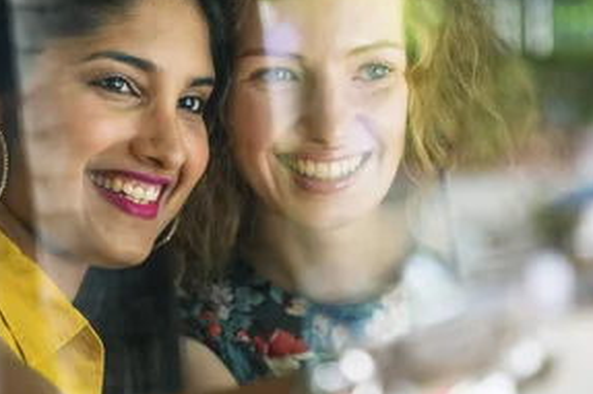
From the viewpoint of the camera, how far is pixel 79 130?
46.3 inches

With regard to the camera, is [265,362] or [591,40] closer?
[265,362]

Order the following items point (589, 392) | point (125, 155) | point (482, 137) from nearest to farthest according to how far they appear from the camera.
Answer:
point (125, 155)
point (482, 137)
point (589, 392)

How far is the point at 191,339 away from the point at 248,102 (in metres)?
0.19

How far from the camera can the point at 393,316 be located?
1.47 metres

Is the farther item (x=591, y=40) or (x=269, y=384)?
(x=591, y=40)

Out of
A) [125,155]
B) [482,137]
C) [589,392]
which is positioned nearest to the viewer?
[125,155]

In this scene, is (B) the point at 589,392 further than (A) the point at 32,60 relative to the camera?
Yes

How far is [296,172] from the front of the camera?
1.25 meters

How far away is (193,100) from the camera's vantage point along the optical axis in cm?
119

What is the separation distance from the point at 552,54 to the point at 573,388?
51.0 inches

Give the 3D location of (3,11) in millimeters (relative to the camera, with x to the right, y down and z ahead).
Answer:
(-232, -147, 1215)

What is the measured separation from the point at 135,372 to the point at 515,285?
199 centimetres

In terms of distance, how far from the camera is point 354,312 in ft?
4.40

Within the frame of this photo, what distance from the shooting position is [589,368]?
10.7ft

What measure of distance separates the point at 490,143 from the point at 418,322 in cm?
31

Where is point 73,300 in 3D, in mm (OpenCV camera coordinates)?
(-172, 80, 1182)

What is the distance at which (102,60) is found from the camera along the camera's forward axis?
118cm

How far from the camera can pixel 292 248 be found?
4.16ft

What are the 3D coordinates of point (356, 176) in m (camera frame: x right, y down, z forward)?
(0.05, -0.02, 1.29)

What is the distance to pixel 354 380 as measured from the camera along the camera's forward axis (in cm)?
145

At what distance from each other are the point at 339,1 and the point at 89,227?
283 mm

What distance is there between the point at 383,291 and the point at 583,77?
6.59 ft
